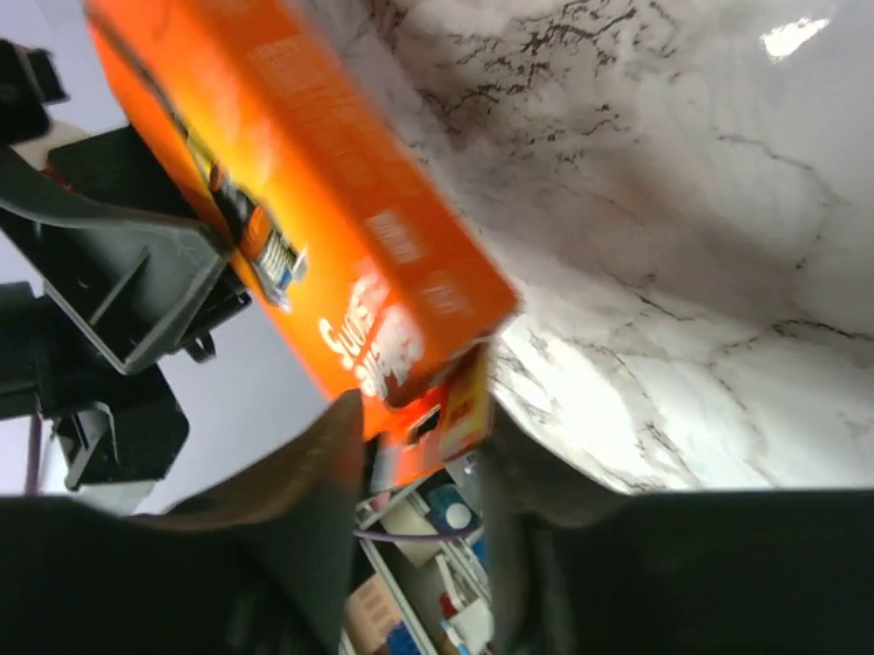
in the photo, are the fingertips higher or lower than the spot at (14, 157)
lower
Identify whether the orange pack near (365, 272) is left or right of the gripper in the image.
left
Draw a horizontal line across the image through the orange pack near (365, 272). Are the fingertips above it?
no
